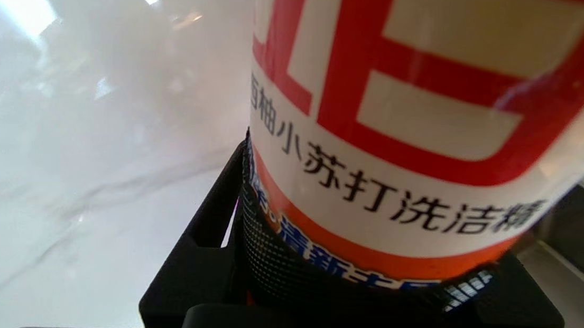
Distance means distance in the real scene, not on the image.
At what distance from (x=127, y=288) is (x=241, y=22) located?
41.7 centimetres

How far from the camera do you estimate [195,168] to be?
444mm

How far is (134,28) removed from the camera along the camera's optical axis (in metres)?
0.333

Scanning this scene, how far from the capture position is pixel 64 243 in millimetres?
433

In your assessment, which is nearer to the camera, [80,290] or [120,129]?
[120,129]

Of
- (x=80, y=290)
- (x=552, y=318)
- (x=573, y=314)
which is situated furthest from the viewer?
(x=573, y=314)

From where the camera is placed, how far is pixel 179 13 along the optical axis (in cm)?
34.1

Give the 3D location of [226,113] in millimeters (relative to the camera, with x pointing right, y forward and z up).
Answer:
(-78, 417, 61)

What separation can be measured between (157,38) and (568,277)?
805 millimetres

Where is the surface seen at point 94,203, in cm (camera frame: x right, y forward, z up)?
(-23.8, 41.8, -4.8)

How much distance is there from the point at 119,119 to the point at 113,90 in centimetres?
3.2

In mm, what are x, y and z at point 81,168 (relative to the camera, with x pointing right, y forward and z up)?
(-235, 386, -5)

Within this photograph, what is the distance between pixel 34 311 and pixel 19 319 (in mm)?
20

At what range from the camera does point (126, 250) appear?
47.5 centimetres

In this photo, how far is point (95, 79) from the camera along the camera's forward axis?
344 mm

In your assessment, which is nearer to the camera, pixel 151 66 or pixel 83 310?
pixel 151 66

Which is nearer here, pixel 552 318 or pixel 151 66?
pixel 552 318

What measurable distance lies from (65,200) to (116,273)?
14.7cm

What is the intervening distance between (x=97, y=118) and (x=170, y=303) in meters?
0.353

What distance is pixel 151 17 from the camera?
33.4 cm

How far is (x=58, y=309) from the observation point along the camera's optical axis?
489mm

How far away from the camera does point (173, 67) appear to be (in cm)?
36.5

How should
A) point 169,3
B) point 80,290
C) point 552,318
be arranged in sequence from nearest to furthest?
point 552,318, point 169,3, point 80,290
